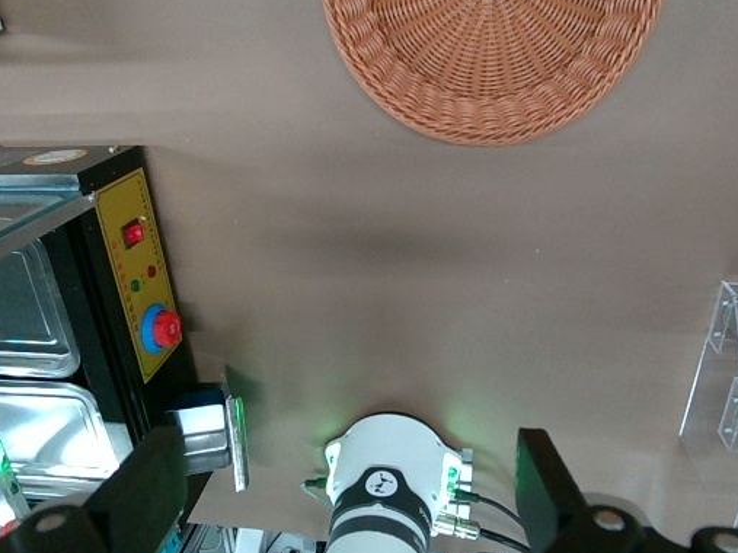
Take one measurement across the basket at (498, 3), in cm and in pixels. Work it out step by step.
Actual span ≈ 28.2 cm
Edge pixels: (328, 22), (654, 22)
Span in pixels = 654 - 328 = 326 px
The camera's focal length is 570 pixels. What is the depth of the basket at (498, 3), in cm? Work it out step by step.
Depth = focal length × actual span / span in pixels = 570 × 28.2 / 326 = 49.3 cm
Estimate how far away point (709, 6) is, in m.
0.509
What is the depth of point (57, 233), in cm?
53.5
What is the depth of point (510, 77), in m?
0.545
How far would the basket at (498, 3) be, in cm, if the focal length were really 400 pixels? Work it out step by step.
Depth = focal length × actual span / span in pixels = 400 × 28.2 / 326 = 34.6 cm
